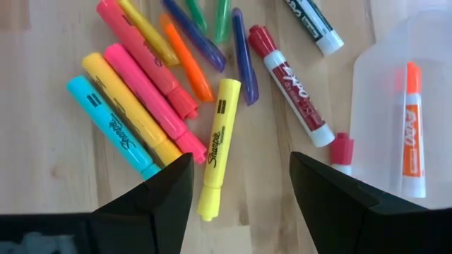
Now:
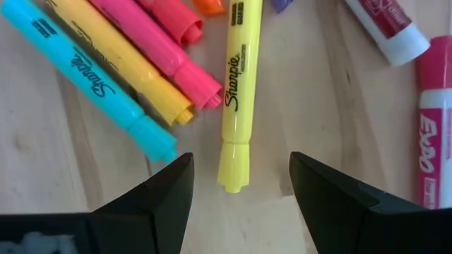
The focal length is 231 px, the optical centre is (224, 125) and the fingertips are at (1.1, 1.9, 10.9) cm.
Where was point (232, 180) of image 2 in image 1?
[207, 212]
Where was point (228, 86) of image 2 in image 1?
[211, 150]
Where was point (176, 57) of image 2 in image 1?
[180, 128]
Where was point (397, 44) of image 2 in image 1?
[317, 135]
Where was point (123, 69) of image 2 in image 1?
[143, 132]
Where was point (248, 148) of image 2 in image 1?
[220, 192]
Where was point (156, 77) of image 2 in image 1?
[165, 139]
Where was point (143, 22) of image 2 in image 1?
[162, 104]
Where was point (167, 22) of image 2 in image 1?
[177, 106]
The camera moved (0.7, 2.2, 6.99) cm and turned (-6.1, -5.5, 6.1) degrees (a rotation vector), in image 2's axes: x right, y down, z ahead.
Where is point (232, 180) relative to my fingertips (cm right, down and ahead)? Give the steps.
In image 1: (207, 212)
Lens distortion: small
Corrected for the turn = (207, 212) rotated by (6.1, 5.5, -6.1) degrees = (237, 185)
Disparity in x = 237 - 232 = 5 px, too small to triangulate
Depth by eye: about 12.6 cm
Right of the camera = (x - centre x) * depth / focal length = (232 - 224) * 12.6 / 231 = 0.4 cm
Down from the camera = (y - centre y) * depth / focal length = (180 - 125) * 12.6 / 231 = 3.0 cm
From the fingertips = (right, down, depth) - fingertips = (0.4, 3.0, 12.6) - (1.1, 1.9, 10.9) = (-0.7, 1.1, 1.7) cm
Would the fingertips close on that exact spot? maybe
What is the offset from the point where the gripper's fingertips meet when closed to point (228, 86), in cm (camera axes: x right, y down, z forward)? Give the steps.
In image 1: (211, 150)
Lens distortion: small
Corrected for the turn = (211, 150) rotated by (6.1, 5.5, -6.1) degrees = (235, 125)
Disparity in y = 125 - 86 = 39 px
Pixels from centre = 125 - 125 = 0 px
Depth = (focal length * move down - pixels from centre * move ahead) / disparity = (231 * 2.2 - 0 * 6.99) / 39 = (508.2 - 0) / 39 = 508.2 / 39 = 13.0 cm
Right of the camera = (x - centre x) * depth / focal length = (228 - 224) * 13.0 / 231 = 0.2 cm
Down from the camera = (y - centre y) * depth / focal length = (86 - 125) * 13.0 / 231 = -2.2 cm
From the fingertips = (right, down, depth) - fingertips = (0.2, -2.2, 13.0) - (1.1, 1.9, 10.9) = (-0.9, -4.1, 2.1) cm
Would the fingertips close on that exact spot? no
